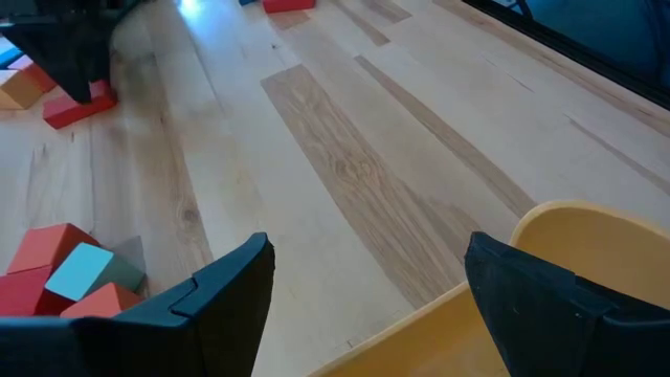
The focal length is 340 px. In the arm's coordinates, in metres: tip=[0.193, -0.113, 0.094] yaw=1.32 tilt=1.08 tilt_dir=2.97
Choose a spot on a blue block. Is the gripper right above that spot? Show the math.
Blue block: at (94, 267)
Going straight down, the gripper lands at: (383, 341)
Offset right in the picture: about -0.161 m
Offset up in the picture: about 0.035 m
Picture right, in the arm's axes = (cos(yaw), sin(yaw)) = (cos(1.32), sin(1.32)) = (0.248, 0.969)
Picture up, in the arm's axes = (-sin(yaw), cos(yaw)) = (-0.969, 0.248)
Move = offset right * picture right + offset up * picture up = -0.161 * (0.248, 0.969) + 0.035 * (-0.969, 0.248) = (-0.074, -0.147) m
Target = tip + move = (0.193, -0.113) + (-0.074, -0.147) = (0.119, -0.260) m
Distance to move = sqrt((-0.074)^2 + (-0.147)^2) = 0.165 m
Lined up (within 0.02 m)? 0.165 >= 0.02, so no
